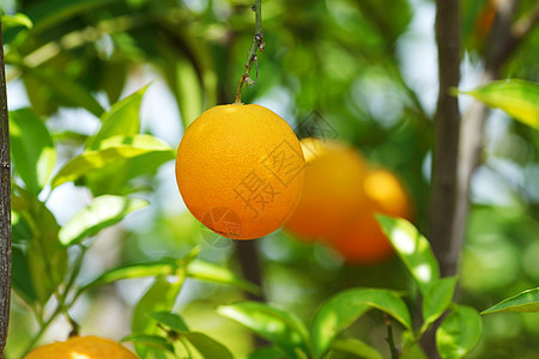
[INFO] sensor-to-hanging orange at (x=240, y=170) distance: 507 mm
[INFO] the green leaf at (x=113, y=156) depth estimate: 607 mm
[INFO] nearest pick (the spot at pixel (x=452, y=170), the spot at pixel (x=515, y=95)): the spot at pixel (x=515, y=95)
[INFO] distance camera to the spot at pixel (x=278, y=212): 516 mm
